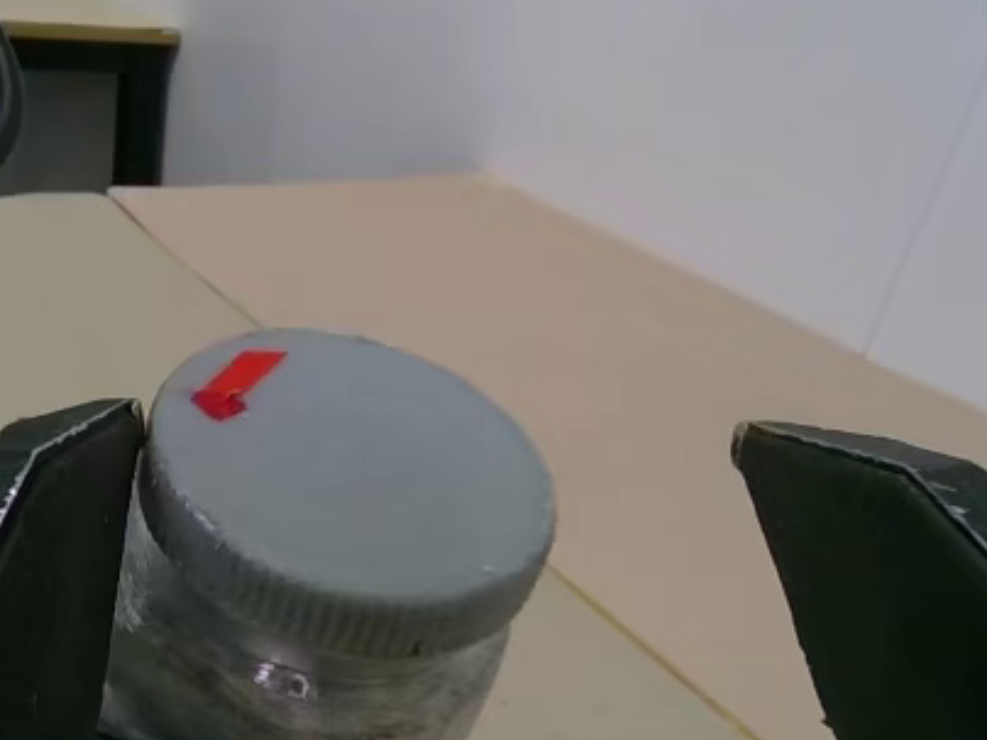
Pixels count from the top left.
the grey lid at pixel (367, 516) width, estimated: 1.6 in.
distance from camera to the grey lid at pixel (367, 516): 3.8 in.
